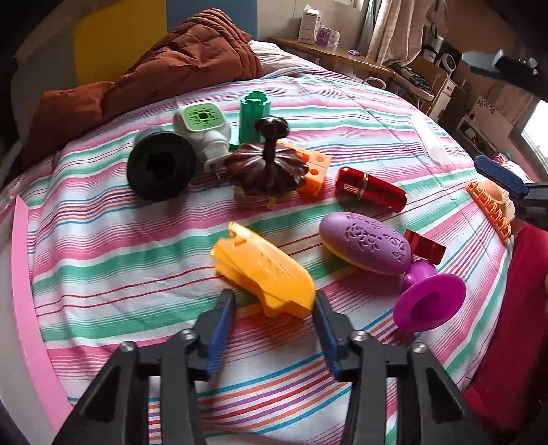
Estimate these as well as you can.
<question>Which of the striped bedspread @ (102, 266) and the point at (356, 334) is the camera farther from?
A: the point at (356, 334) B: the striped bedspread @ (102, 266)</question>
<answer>B</answer>
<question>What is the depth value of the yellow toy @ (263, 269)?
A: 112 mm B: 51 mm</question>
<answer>A</answer>
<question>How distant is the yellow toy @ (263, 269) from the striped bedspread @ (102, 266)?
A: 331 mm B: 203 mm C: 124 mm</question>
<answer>C</answer>
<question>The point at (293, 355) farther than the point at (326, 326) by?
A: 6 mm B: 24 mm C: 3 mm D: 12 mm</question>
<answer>B</answer>
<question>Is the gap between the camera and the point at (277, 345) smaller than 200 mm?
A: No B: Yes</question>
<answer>B</answer>
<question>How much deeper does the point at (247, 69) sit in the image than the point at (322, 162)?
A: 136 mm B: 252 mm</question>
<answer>A</answer>
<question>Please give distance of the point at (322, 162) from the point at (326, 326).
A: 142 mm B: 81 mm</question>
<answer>A</answer>
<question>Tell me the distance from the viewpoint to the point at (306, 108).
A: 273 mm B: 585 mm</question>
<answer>A</answer>
